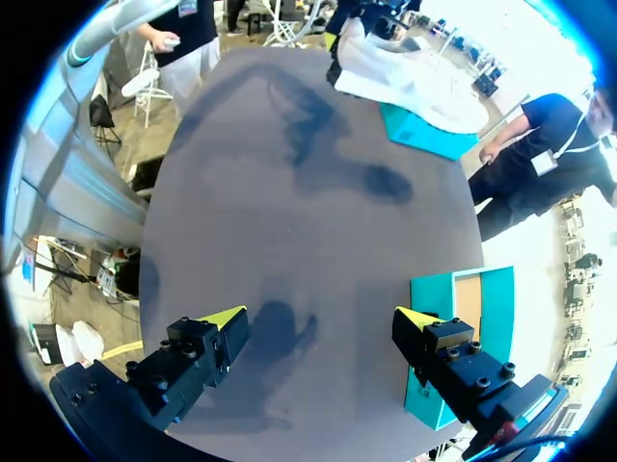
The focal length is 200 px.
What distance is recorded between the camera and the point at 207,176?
412 millimetres

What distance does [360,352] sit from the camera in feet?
1.260

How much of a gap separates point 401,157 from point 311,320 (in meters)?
0.502

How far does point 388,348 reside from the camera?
15.63 inches

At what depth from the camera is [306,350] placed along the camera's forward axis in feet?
1.201

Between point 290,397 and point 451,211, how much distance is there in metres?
0.661

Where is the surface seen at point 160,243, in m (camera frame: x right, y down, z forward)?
(-0.365, 0.017, 0.352)

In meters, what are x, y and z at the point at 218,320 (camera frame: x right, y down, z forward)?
(-0.049, 0.040, 0.081)

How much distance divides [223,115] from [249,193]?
29.1cm

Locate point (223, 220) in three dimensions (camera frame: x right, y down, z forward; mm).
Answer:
(-211, -34, 397)

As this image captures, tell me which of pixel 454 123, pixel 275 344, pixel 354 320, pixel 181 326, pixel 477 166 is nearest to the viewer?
pixel 181 326

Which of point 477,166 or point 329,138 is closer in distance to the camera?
point 329,138

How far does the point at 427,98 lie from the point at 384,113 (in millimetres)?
415

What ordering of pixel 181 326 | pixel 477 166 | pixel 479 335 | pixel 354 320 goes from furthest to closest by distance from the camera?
pixel 477 166
pixel 479 335
pixel 354 320
pixel 181 326

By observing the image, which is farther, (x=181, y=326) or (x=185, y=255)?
(x=185, y=255)

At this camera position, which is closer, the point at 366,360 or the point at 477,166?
the point at 366,360

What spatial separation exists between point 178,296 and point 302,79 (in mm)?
753

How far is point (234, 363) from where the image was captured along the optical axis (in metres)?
0.330

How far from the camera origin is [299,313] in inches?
15.10

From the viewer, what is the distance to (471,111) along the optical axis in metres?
0.203

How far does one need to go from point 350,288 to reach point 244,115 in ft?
1.769

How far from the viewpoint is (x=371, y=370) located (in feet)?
1.237

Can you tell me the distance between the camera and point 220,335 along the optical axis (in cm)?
7.3
